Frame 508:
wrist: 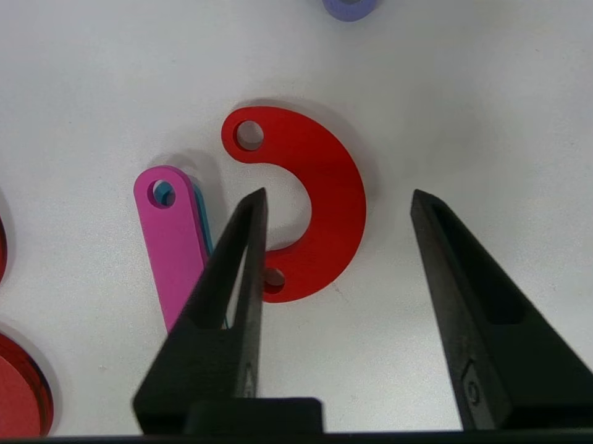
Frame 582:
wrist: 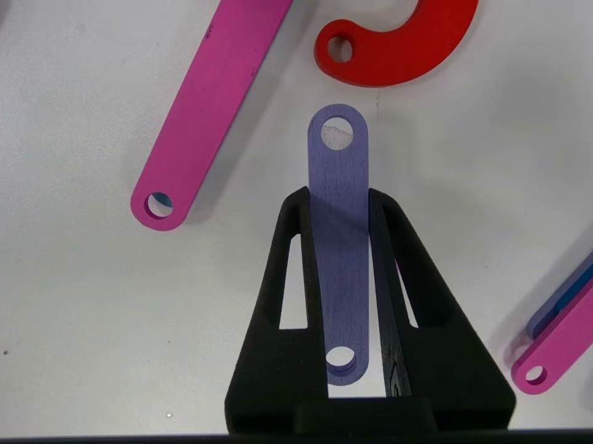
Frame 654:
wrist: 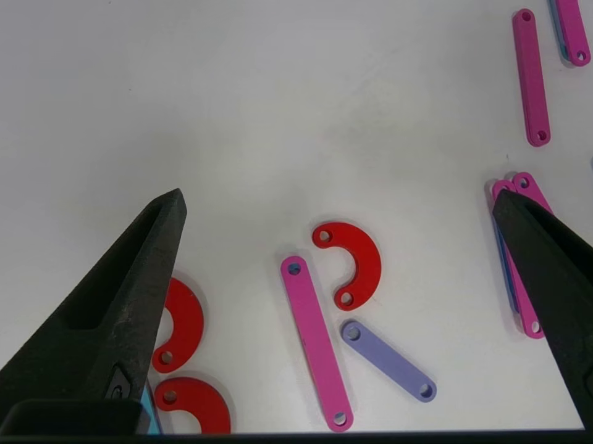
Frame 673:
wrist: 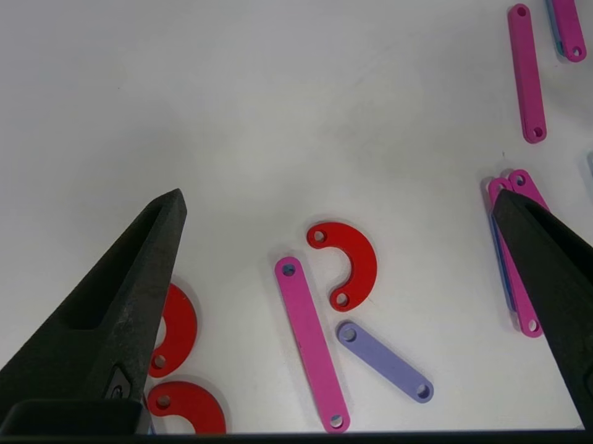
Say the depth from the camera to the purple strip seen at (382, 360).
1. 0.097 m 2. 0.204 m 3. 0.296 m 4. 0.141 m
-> 3
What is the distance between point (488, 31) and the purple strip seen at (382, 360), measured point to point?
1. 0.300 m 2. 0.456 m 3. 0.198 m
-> 1
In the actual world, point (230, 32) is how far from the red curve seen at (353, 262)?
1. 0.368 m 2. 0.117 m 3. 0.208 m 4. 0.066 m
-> 3
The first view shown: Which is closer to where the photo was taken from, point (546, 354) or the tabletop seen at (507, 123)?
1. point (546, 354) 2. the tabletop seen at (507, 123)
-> 1
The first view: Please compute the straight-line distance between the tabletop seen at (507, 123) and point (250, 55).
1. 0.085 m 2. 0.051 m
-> 1
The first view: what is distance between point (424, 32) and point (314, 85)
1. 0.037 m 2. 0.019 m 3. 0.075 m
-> 1
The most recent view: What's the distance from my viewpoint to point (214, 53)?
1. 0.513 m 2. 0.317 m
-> 2
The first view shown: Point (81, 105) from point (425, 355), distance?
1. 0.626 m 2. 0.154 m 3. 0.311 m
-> 2
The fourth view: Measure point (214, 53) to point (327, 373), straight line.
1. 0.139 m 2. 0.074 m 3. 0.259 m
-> 3
